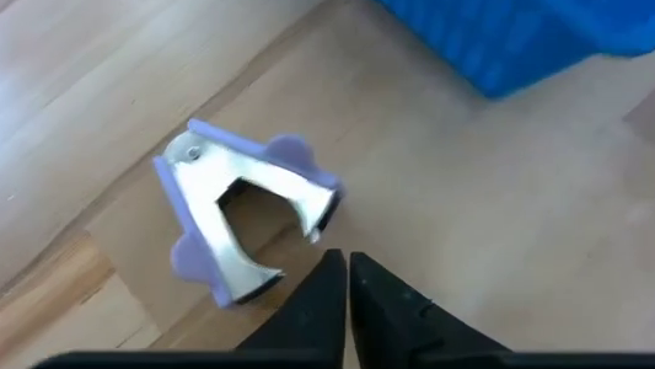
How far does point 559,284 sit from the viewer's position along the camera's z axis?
12.6cm

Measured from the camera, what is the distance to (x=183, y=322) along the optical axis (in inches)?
4.94

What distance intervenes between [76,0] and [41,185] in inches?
3.01

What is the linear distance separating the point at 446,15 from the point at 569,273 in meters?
0.087

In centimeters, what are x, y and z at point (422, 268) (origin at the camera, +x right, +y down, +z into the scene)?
(3.0, 2.7, 12.7)

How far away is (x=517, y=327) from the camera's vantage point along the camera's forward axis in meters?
0.123

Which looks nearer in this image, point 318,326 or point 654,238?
point 318,326

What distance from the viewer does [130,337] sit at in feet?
0.410

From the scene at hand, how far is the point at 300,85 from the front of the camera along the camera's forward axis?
5.63 inches

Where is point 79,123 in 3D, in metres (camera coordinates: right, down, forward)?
(-0.092, -0.022, 0.143)

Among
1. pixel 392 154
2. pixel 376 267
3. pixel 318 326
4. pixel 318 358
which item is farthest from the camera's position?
pixel 392 154

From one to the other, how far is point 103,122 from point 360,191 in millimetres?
97

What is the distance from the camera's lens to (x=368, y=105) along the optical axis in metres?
0.140

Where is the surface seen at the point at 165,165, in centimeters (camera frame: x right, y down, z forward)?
(-4.9, -0.6, 11.9)

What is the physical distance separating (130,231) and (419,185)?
0.099 metres

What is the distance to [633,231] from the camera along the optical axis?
0.129 meters

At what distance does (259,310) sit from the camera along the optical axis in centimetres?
12.5

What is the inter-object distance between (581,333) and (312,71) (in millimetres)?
122

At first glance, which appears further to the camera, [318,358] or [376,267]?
[376,267]

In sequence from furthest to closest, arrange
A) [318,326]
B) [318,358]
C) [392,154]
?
[392,154]
[318,326]
[318,358]

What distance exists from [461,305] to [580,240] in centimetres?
4.4

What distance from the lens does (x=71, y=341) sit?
0.410 feet

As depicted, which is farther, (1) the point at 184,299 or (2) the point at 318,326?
(1) the point at 184,299
